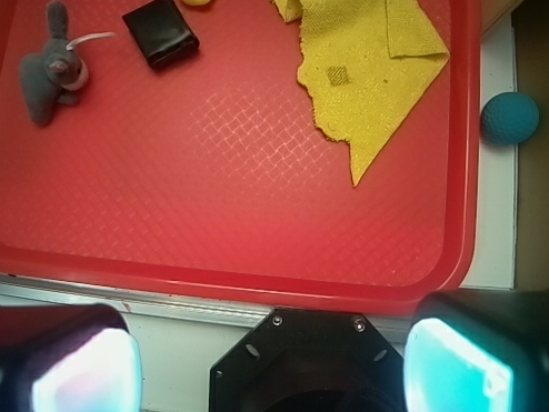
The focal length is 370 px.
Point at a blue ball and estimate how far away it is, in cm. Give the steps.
Location: (510, 118)
Edge pixels: (481, 119), (539, 119)
Span in the image = 539 - 481 = 58 px
True span: about 4.2 cm
Depth = focal length * true span / span in the image = 370 * 4.2 / 58 = 26.8 cm
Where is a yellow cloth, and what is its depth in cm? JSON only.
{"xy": [362, 46], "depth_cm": 29.5}
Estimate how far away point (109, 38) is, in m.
0.307
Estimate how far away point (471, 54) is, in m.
0.286
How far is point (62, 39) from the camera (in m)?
0.266
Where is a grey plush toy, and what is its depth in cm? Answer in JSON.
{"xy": [53, 73], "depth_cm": 25.8}
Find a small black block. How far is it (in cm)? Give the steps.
Location: (161, 29)
Edge pixels: (147, 4), (176, 60)
Span in the image = sqrt((176 - 147)^2 + (60 - 4)^2) = 63 px
True span: about 5.0 cm
Depth = focal length * true span / span in the image = 370 * 5.0 / 63 = 29.4 cm
